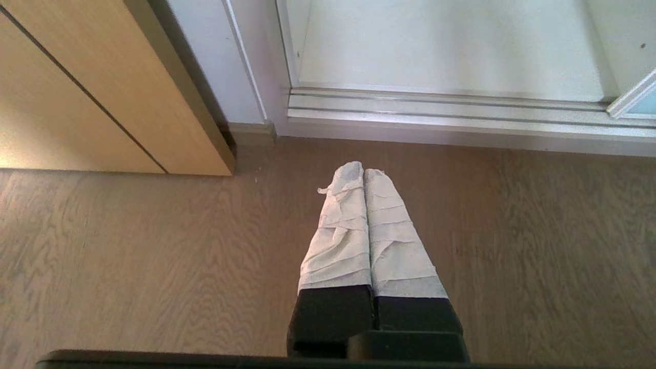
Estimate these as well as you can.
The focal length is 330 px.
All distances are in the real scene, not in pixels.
<question>Distance of point [231, 204] relative to point [40, 170]?</question>
<answer>Around 51.4 centimeters.</answer>
<question>How far from the camera would you say point [492, 206] is?</question>
<answer>77.7 centimeters or so.</answer>
<question>please estimate depth for point [230, 123]</question>
<answer>About 79.2 centimeters.</answer>
<question>Tell me how far it is between point [492, 206] and point [20, 125].</question>
<answer>Close to 99.3 centimeters.</answer>
<question>How far does point [617, 240] lie from the point of view of this shot?</question>
<answer>Depth: 73.8 centimeters.</answer>
